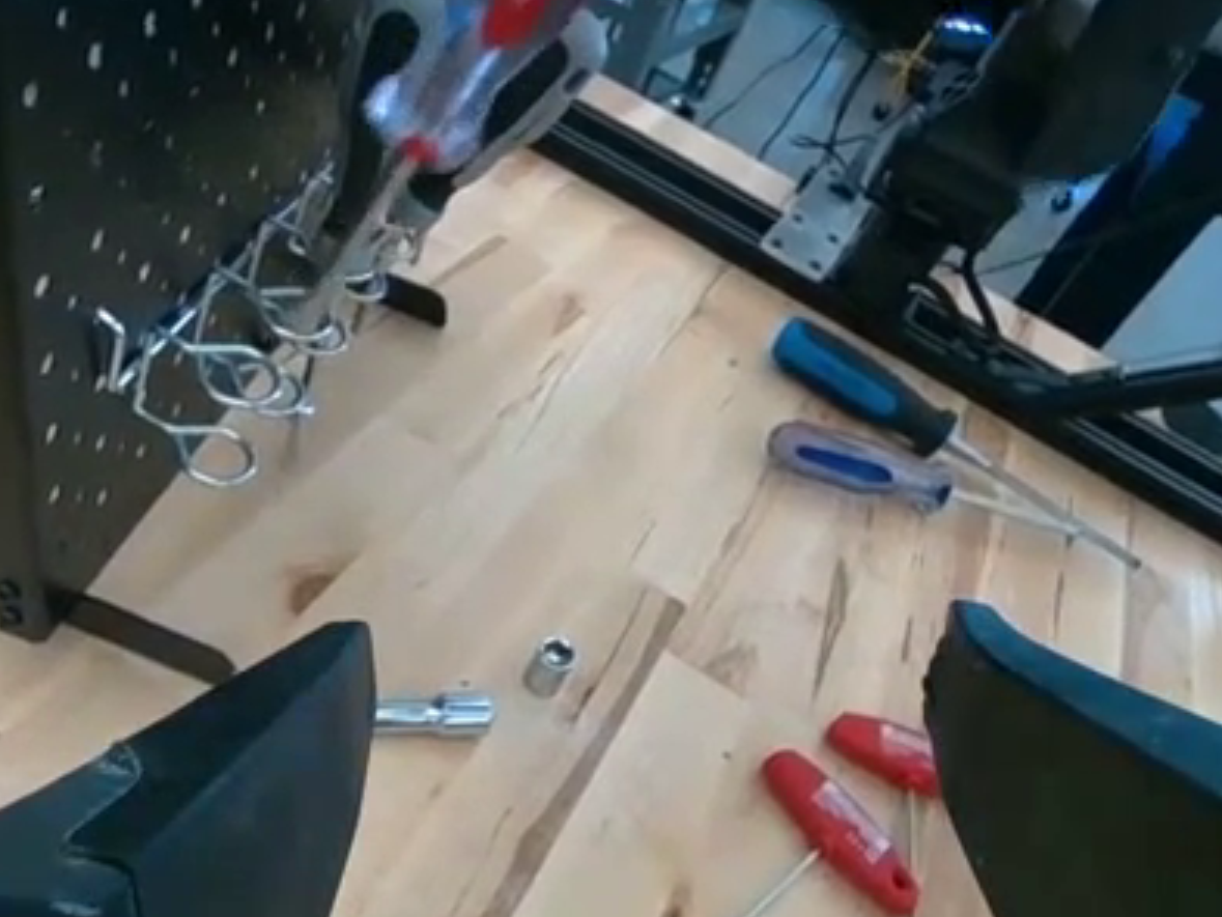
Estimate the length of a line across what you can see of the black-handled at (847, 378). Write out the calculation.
Real size ≈ 12.0 cm
Endpoints: (778, 334), (946, 440)
Size in pixels = sqrt((946 - 778)^2 + (440 - 334)^2) = 199 px
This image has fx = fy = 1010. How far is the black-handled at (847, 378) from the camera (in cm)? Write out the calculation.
Depth = focal length * real size / size in pixels = 1010 * 12.0 / 199 = 60.9 cm
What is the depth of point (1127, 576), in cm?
61.0
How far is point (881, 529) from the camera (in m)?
0.563
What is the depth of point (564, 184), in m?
0.716
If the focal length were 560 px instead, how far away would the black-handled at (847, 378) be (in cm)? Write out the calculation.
Depth = focal length * real size / size in pixels = 560 * 12.0 / 199 = 33.8 cm
